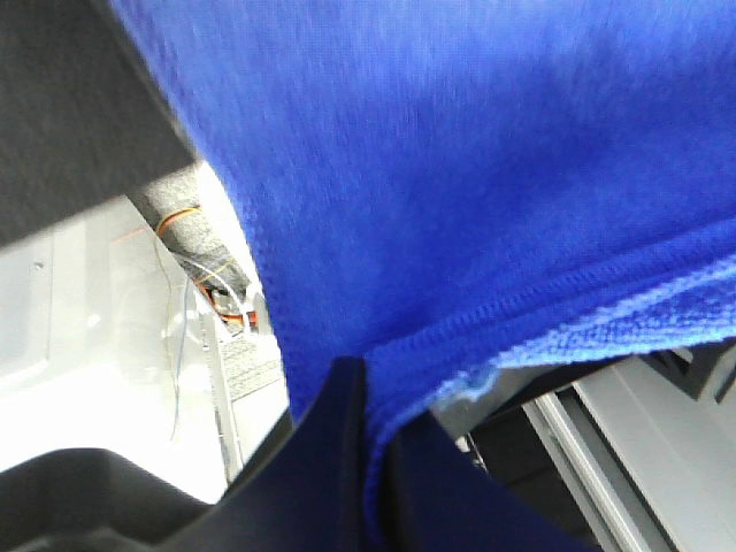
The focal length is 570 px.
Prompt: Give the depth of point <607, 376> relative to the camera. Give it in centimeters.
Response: About 35.2 centimeters.

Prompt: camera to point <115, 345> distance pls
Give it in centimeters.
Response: Somewhere near 95.2 centimeters.

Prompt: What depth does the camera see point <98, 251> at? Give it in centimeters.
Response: Its depth is about 95.4 centimeters.

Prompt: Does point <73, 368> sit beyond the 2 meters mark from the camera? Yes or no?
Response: no

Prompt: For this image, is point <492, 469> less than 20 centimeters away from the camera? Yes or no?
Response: no

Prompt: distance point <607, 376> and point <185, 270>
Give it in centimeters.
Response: About 106.9 centimeters.

